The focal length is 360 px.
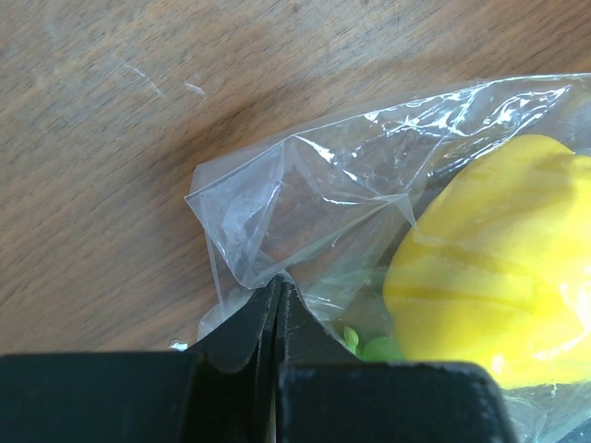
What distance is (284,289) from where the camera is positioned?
125 millimetres

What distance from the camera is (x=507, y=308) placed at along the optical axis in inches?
4.22

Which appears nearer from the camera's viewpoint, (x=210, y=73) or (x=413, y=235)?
(x=210, y=73)

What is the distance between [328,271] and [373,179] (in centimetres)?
4.4

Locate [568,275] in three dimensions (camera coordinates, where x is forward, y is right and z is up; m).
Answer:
(0.104, 0.078, -0.015)

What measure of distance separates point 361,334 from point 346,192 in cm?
7.3

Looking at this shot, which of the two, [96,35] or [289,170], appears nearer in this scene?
[96,35]

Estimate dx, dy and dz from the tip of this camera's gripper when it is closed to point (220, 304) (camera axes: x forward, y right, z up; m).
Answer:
(0.003, -0.026, -0.009)

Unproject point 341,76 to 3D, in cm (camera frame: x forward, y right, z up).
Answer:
(11.9, 1.3, 4.9)

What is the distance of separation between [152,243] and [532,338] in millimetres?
130

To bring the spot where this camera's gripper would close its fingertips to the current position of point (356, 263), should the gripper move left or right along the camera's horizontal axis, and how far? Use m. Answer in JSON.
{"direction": "right", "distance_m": 0.032}

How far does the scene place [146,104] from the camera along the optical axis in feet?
0.37

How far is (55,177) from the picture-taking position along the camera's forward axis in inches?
4.66

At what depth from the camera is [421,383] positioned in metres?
0.03

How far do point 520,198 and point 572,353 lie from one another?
4.9 cm

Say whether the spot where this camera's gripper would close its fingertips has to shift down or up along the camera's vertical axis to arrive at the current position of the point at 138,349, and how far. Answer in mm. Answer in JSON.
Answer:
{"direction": "down", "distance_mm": 30}

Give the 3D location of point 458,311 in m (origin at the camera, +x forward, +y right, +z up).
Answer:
(0.114, 0.050, -0.028)

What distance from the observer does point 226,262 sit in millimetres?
142

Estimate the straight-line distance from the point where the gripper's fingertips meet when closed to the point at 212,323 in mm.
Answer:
36

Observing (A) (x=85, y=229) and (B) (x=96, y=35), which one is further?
(A) (x=85, y=229)

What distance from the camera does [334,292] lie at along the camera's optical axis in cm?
15.8

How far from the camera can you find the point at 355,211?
0.462 feet

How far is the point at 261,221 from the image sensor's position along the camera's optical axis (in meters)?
0.14

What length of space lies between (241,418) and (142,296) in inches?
4.17
